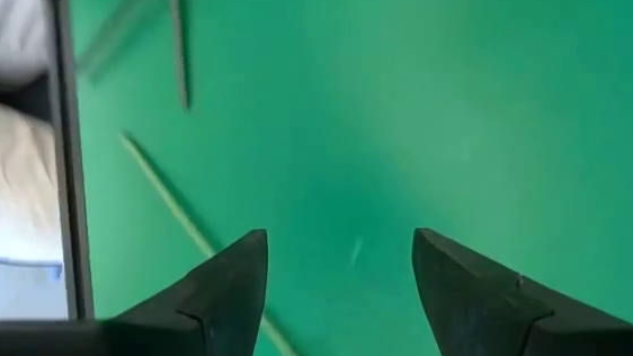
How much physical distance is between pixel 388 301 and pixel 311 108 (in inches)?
4.52

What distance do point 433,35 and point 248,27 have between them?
0.103 metres

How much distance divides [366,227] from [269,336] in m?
0.085

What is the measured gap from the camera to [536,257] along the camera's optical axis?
19.0 cm

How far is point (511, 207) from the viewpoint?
19.2 centimetres

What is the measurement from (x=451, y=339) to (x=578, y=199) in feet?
0.471

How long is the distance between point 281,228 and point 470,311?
0.141 meters

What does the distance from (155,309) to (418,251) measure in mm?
74

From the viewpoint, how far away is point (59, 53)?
226mm

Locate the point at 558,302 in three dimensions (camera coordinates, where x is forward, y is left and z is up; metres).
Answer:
(0.063, -0.042, -0.022)

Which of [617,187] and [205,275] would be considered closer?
[205,275]

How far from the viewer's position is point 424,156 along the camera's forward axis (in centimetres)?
19.8

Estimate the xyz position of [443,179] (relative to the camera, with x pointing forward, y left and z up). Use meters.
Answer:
(0.196, -0.068, -0.001)

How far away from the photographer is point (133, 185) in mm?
219

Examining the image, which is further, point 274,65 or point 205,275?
point 274,65

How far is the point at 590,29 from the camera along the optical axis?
0.183m

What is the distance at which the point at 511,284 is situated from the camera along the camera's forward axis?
6.9cm

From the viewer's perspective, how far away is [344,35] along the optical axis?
0.203m

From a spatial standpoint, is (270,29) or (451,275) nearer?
(451,275)

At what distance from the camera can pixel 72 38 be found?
225mm

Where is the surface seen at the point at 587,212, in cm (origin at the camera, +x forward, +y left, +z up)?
(18.5, -13.6, -1.7)
